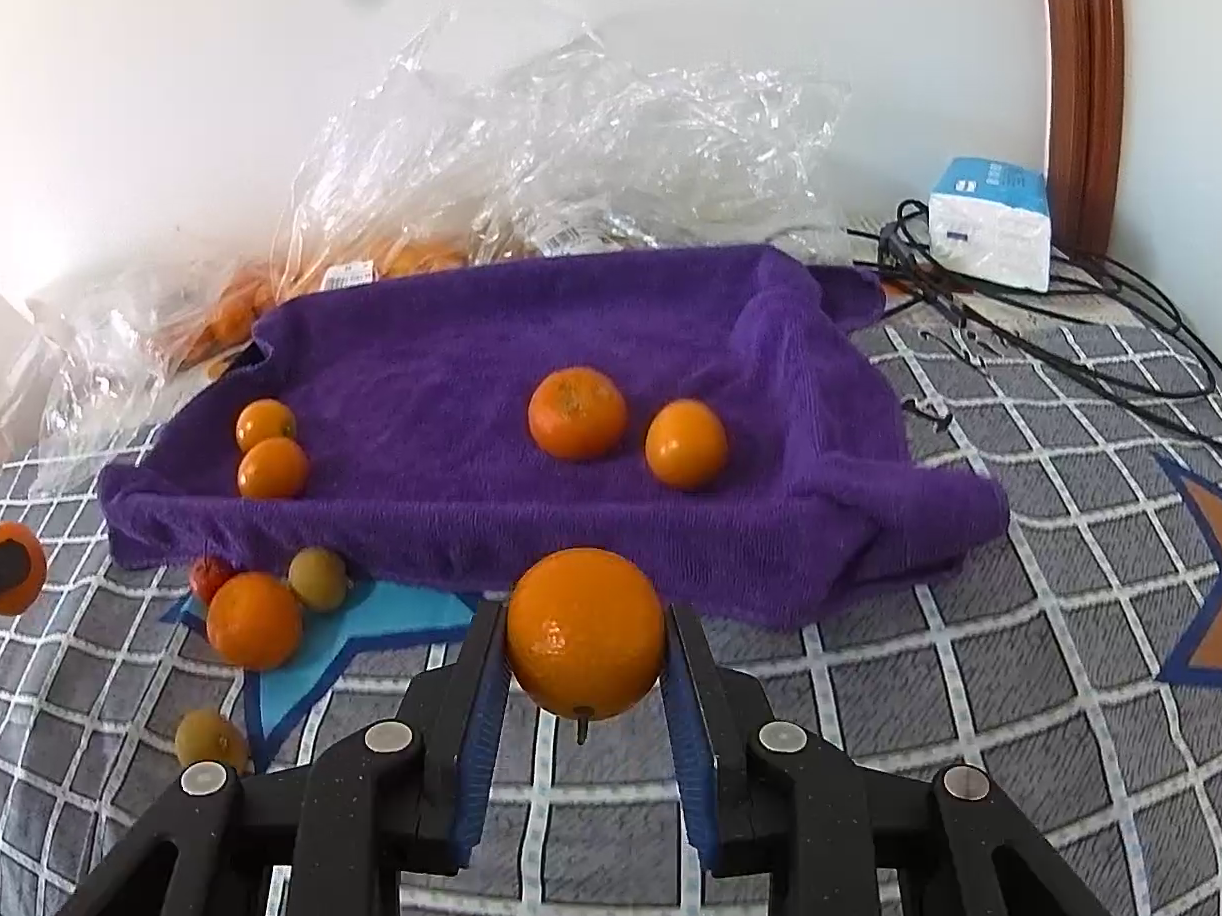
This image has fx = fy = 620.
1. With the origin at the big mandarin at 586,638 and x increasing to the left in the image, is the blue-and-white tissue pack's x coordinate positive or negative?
negative
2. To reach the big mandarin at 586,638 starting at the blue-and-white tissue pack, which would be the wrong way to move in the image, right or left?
right
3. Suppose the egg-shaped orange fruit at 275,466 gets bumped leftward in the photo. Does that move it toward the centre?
no
